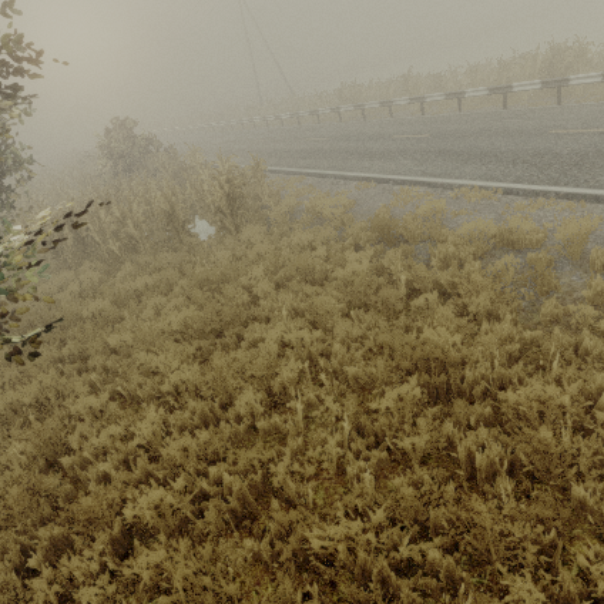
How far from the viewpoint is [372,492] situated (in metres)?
4.11

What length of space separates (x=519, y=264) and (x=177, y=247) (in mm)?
8234

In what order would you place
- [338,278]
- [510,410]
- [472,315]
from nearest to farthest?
1. [510,410]
2. [472,315]
3. [338,278]

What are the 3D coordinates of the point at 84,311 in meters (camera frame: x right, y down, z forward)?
(-4.49, 0.18, 8.92)

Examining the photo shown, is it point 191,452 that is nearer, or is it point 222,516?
point 222,516

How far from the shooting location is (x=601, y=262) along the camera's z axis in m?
6.87

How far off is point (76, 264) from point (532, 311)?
38.1 feet

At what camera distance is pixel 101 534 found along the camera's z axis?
4.28 meters

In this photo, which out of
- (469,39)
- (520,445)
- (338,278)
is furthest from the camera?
(469,39)

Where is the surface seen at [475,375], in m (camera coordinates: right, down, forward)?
(1.91, 0.81, 5.44)

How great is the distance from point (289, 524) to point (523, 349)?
369 cm

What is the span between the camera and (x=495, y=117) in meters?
16.4

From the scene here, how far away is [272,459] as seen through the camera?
528cm

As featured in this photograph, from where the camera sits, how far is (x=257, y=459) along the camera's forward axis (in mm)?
4954

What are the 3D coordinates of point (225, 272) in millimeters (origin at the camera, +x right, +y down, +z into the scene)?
(-1621, -619, 9288)

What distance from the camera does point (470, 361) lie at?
220 inches

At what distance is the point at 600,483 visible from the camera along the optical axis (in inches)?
172

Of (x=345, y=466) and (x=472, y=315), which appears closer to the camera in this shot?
(x=345, y=466)

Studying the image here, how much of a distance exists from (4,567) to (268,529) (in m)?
2.61

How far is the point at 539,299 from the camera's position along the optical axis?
22.2 feet
